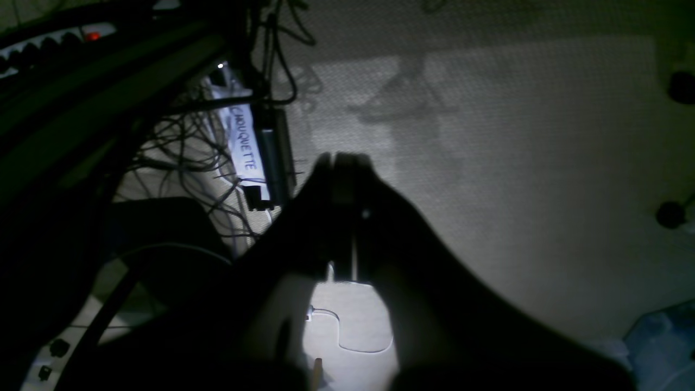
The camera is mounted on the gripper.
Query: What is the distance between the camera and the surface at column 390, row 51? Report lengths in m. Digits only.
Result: 0.547
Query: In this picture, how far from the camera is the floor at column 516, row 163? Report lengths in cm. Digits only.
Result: 67.5
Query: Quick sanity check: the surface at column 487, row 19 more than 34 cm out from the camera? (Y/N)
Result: Y
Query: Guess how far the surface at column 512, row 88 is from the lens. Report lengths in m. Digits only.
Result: 0.583
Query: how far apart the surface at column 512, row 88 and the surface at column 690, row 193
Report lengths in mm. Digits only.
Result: 581
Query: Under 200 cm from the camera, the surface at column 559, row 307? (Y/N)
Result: Y
